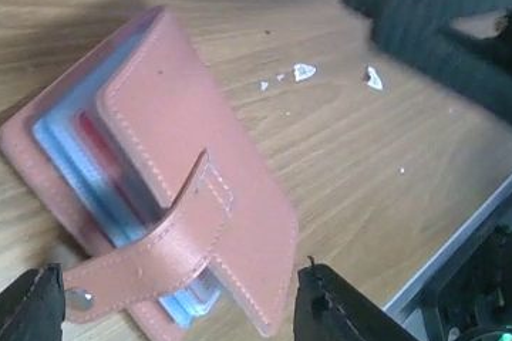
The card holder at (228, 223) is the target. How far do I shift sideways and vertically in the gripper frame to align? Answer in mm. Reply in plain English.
Shift 17 mm right and 45 mm down.
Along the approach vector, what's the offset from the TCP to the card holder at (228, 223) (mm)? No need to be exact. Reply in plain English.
80 mm forward.
